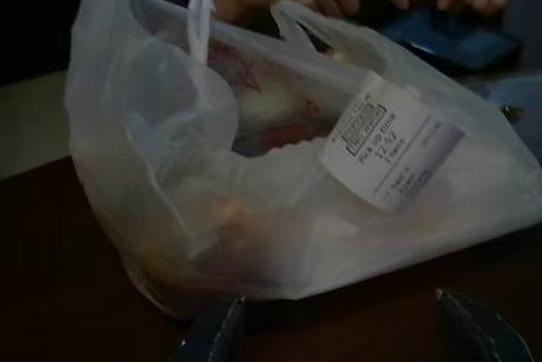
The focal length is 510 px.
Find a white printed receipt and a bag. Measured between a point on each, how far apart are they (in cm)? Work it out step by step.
White printed receipt: pixel (389, 142), depth ≈ 24.3 cm
Bag: pixel (173, 94), depth ≈ 27.6 cm
Gap in the image plane ≈ 11.7 cm
Depth gap = 27.6 − 24.3 = 3.3 cm
Straight-line distance = √(gap in the image plane² + depth gap²) = √(11.7² + 3.3²) = 12.2 cm
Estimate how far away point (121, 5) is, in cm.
27.9
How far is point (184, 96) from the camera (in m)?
0.280
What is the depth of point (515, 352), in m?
0.081
